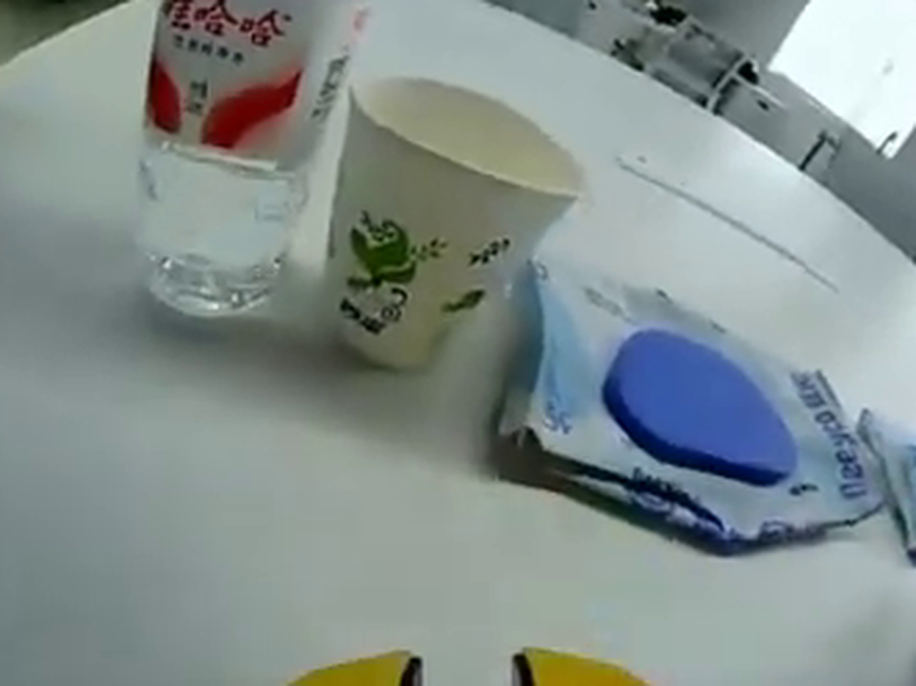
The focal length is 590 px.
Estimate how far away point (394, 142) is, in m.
0.135
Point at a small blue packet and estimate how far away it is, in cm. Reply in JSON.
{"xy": [565, 443], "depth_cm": 18.8}
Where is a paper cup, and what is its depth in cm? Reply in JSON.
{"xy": [455, 183], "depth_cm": 13.9}
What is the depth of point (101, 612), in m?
0.111
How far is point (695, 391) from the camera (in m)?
0.241
